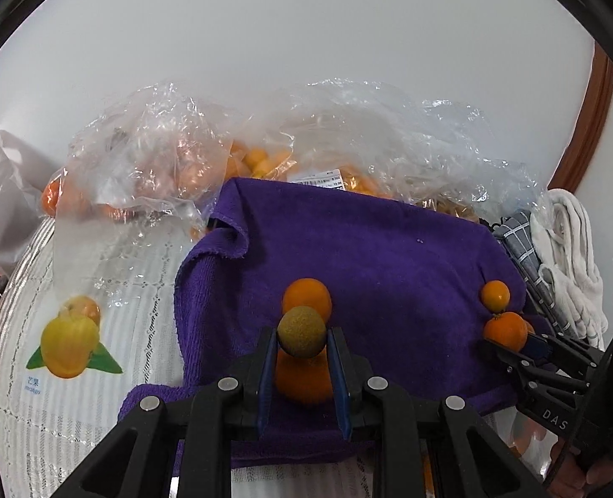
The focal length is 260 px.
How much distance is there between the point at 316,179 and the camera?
0.835ft

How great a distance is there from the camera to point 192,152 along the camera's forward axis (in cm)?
20.6

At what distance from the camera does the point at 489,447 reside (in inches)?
1.59

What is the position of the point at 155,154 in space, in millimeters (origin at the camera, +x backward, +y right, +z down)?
(-188, -131, -85)

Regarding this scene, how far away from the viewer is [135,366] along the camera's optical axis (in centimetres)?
12.1

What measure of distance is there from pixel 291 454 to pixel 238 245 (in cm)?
13.2

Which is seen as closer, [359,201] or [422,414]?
[422,414]

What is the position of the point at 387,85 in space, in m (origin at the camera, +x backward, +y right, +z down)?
(-0.254, 0.096, -0.196)

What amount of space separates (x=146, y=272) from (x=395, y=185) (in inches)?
10.13

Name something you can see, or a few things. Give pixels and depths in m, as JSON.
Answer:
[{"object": "small greenish-brown round fruit", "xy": [301, 332], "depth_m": 0.111}, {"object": "fruit-print tablecloth", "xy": [94, 312], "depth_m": 0.135}, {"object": "purple towel", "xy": [390, 262], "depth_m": 0.237}]

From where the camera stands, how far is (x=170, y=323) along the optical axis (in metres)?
0.15

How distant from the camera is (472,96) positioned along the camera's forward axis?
29.4cm

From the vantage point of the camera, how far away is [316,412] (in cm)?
12.3

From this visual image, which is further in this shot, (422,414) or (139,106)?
(139,106)

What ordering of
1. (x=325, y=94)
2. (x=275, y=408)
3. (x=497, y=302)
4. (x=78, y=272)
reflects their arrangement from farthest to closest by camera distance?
(x=325, y=94)
(x=497, y=302)
(x=78, y=272)
(x=275, y=408)

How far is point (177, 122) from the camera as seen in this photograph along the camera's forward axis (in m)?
0.20

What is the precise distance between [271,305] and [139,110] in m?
0.21

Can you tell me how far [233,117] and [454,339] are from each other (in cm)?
31.4
